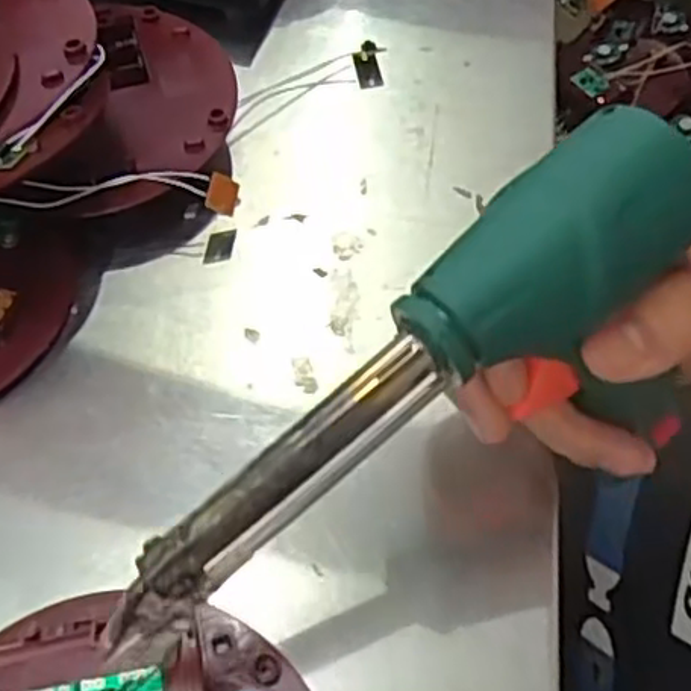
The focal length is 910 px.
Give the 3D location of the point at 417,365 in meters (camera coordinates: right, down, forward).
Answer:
(0.018, 0.004, 0.231)

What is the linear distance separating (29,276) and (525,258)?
0.199 meters

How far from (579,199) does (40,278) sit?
0.208m

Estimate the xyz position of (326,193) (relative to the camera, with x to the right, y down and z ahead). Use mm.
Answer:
(-8, -65, 382)

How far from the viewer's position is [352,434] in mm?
227

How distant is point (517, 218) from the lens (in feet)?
0.777

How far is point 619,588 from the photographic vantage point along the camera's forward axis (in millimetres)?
469

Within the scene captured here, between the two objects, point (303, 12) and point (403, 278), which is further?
point (303, 12)

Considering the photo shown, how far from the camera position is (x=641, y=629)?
46.2 centimetres

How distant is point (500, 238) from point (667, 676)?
0.305 meters

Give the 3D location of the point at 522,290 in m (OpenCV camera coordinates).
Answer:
(0.044, -0.014, 0.229)

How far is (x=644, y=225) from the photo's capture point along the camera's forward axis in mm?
236

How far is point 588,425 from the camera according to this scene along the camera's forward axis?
29.4 cm

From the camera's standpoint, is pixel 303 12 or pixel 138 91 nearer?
pixel 138 91

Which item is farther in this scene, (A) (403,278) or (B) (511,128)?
(B) (511,128)

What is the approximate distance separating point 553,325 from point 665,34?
81.1 centimetres

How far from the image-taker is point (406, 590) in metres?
0.367

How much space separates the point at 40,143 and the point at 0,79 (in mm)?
40

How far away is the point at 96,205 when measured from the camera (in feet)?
1.126

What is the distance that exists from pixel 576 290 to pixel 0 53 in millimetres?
228

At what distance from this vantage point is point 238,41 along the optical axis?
17.45 inches
